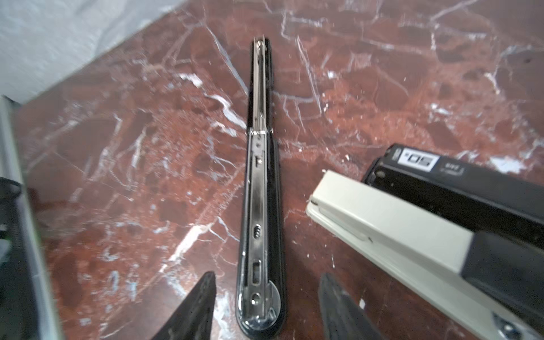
i need the depth for the surface at (x=103, y=305)
Use millimetres. Roughly is fine. Answer: 157
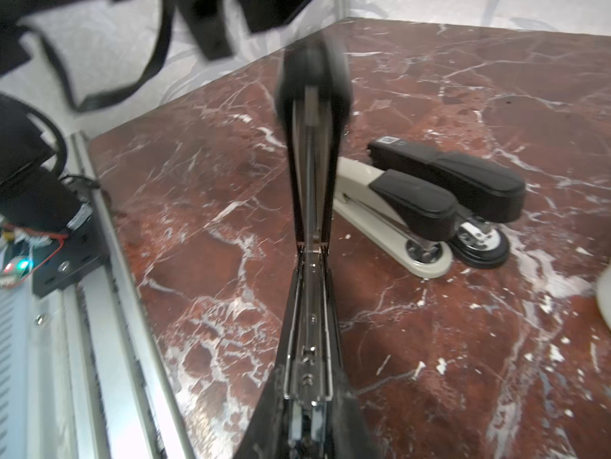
i need the depth for the surface at (x=25, y=352)
Use millimetres. Roughly is fine. Answer: 221
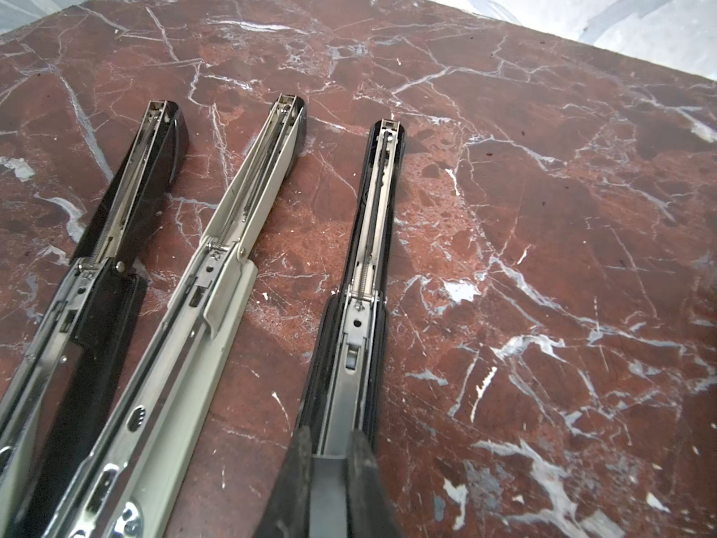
i need the depth for the surface at (x=350, y=333)
Use millimetres. Roughly is fine. Answer: 142
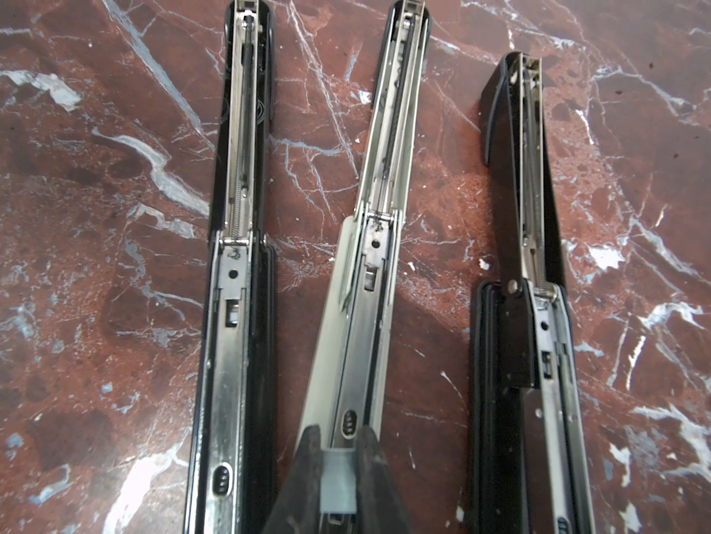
i need the depth for the surface at (x=77, y=290)
Use millimetres. Roughly is fine. Answer: 136
